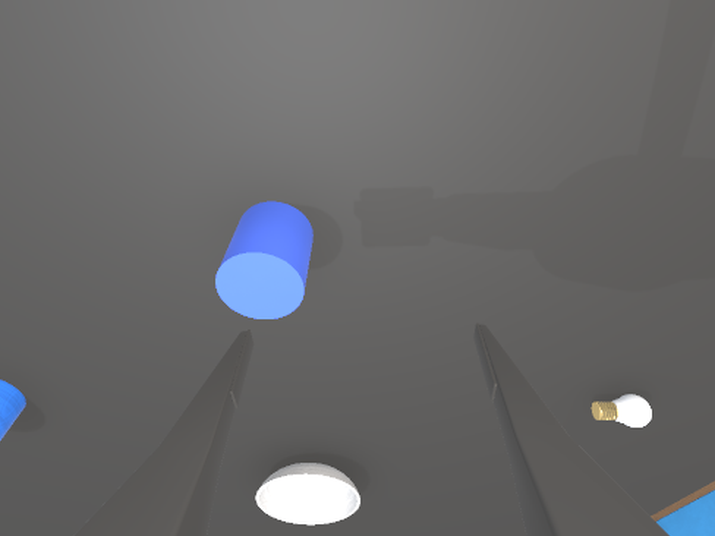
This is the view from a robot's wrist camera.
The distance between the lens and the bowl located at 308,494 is 0.44 m.
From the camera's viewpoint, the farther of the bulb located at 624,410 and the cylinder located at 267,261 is the bulb.
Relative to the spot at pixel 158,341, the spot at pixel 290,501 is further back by 0.12 m.
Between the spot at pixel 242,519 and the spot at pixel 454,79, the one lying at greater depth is the spot at pixel 242,519.
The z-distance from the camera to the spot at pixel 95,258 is 0.27 m.
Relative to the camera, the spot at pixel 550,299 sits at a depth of 0.29 m.
